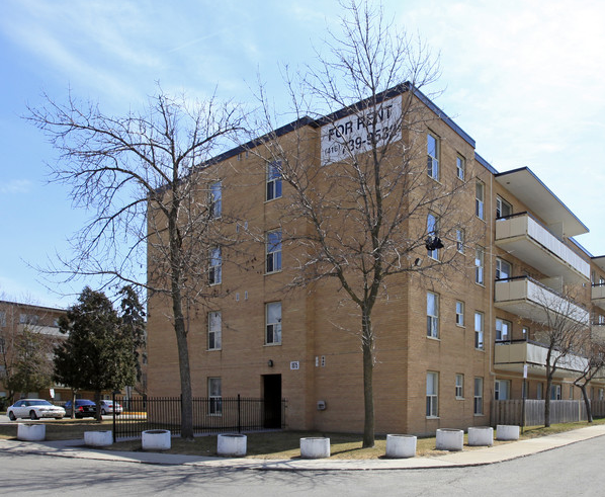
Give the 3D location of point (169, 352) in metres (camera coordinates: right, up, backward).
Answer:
(-6.50, -5.08, -31.91)

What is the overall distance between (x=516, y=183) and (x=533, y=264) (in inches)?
265

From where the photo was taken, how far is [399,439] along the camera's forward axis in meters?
16.8

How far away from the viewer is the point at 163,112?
2091 cm

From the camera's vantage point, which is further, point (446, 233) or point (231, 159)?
point (231, 159)

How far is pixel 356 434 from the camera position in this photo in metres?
23.2

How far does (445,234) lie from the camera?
20.0 meters

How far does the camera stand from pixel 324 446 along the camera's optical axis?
1693cm

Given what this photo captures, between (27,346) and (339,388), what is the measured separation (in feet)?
112

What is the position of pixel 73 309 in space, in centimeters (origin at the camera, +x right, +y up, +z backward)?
(-1251, -330, -3556)

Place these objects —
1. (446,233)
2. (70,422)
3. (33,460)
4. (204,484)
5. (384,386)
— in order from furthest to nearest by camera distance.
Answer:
(70,422)
(384,386)
(446,233)
(33,460)
(204,484)

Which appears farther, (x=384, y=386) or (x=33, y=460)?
(x=384, y=386)

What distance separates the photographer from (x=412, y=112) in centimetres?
2123

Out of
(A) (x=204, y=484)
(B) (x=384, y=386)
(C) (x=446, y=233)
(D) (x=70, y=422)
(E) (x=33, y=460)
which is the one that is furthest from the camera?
(D) (x=70, y=422)

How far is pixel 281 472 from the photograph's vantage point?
14373mm

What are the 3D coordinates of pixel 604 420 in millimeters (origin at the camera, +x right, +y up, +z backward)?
(20002, -11382, -43907)

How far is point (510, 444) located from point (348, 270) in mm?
8108

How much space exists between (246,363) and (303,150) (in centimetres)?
918

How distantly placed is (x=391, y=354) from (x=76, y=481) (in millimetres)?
13586

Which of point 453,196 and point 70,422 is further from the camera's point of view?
point 70,422

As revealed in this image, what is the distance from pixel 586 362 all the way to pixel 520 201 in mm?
11270

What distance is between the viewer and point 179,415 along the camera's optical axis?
3025 centimetres

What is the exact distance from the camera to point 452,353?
26.5 m
